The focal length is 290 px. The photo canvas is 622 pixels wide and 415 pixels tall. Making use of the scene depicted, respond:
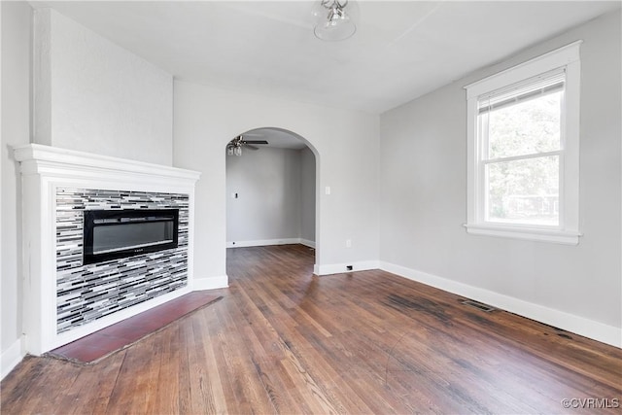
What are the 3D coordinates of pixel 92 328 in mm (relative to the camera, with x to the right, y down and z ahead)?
(-1745, 972, 2303)

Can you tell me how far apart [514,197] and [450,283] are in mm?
1235

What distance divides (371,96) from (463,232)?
2104 millimetres

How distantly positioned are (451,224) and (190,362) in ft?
10.1

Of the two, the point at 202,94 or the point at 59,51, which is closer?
the point at 59,51

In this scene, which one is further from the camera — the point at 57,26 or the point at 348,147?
the point at 348,147

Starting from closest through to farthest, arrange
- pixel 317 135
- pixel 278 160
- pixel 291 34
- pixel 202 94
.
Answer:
pixel 291 34 < pixel 202 94 < pixel 317 135 < pixel 278 160

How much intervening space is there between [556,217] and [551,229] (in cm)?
12

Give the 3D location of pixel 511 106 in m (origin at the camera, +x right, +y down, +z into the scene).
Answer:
(2.01, -1.01, 2.88)

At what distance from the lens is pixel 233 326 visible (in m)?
2.49

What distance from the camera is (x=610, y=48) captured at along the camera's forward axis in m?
2.16

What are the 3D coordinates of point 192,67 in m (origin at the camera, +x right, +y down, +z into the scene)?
(-1.25, -1.48, 3.04)

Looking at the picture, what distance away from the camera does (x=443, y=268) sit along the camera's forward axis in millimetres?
3596

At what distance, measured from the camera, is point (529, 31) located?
2402 mm

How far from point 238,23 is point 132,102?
1.32 meters

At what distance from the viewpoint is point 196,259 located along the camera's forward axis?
3.49 m

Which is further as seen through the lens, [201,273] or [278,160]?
[278,160]

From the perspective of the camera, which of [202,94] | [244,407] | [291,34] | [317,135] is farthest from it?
[317,135]

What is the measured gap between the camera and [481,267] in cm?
314

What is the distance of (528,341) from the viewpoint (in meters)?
2.21

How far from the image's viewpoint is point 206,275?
355 cm

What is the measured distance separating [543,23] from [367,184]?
9.01 ft

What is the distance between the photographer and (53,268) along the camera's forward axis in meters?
2.04
